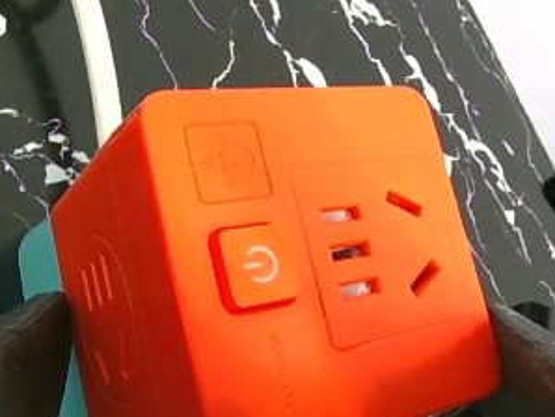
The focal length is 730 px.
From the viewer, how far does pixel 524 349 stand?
120 mm

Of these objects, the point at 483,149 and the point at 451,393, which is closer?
the point at 451,393

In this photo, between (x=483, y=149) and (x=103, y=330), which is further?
(x=483, y=149)

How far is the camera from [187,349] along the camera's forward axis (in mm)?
104

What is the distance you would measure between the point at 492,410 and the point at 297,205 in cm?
5.7

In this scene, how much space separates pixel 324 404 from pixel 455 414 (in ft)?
0.431

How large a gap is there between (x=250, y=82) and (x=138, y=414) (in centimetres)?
15.6

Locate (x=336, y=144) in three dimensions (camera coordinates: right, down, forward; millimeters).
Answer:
(10, -11, 127)

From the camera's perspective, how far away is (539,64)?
407mm

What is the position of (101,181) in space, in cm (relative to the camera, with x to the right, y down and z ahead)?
(-3.1, -0.5, 12.7)

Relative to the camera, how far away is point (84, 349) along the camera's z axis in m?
0.139

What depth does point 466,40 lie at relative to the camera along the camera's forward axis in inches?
14.53

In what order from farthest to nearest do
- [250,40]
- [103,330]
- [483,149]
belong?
1. [483,149]
2. [250,40]
3. [103,330]

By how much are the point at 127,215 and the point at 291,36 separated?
174 mm

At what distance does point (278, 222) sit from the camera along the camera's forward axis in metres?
0.116

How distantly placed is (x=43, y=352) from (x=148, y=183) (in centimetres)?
4.1

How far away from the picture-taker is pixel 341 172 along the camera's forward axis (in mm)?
125

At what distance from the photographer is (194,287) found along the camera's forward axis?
0.107 metres

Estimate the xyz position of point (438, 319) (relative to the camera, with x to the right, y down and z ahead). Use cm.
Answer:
(2.8, 1.9, 12.3)

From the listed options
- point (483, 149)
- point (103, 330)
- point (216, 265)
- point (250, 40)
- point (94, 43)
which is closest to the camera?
point (216, 265)

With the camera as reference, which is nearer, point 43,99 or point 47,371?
point 47,371

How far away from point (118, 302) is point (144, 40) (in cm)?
12.6

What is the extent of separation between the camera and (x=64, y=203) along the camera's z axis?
14.3cm
